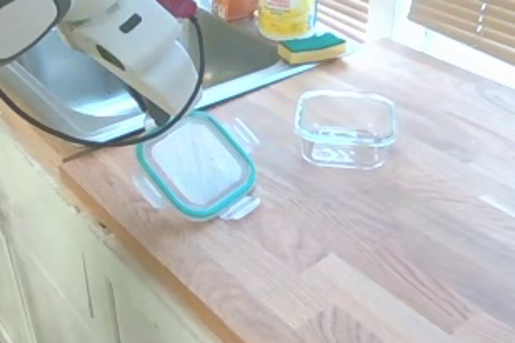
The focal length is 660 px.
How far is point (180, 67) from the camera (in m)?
0.610
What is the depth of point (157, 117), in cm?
76.2
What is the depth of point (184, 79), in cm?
61.8
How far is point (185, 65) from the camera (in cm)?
61.3
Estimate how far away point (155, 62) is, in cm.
59.9
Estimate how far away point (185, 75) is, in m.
0.618
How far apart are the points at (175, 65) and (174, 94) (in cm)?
2.8
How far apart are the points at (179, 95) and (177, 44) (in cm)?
4.9
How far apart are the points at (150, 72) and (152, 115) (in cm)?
16.1
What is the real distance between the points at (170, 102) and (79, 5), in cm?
12.1
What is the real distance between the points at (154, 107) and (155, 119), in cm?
2.4
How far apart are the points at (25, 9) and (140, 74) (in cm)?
12.4
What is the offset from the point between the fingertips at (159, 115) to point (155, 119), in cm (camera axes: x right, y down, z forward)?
-0.1, 0.4, -1.8
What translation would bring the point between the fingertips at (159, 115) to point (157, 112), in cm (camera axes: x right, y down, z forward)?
0.2, -0.4, -2.5
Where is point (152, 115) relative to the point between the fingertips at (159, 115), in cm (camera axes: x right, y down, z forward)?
-0.3, 0.0, -2.9
